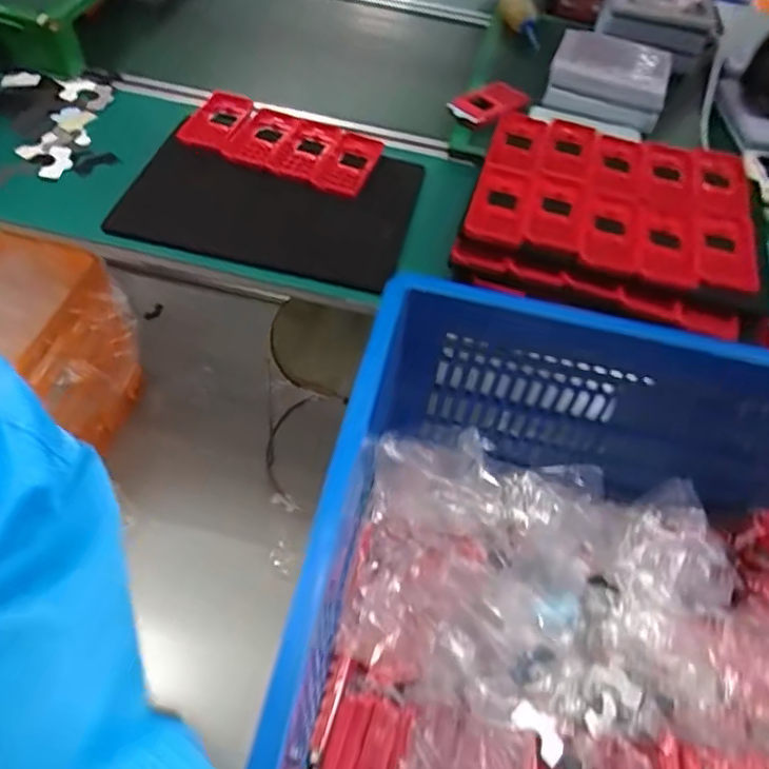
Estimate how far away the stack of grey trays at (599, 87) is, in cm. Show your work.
Endpoints: (549, 65), (666, 95)
Physical size: about 18.7 cm
Size in the image = sqrt((666 - 549)^2 + (95 - 65)^2) = 121 px
Focal length: about 590 px
Depth = focal length * physical size / size in the image = 590 * 18.7 / 121 = 91.2 cm
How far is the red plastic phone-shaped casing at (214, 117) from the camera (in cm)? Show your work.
Endpoints: (236, 94), (194, 146)
Physical size: about 9.4 cm
Size in the image = sqrt((236 - 194)^2 + (146 - 94)^2) = 67 px
Depth = focal length * physical size / size in the image = 590 * 9.4 / 67 = 82.8 cm
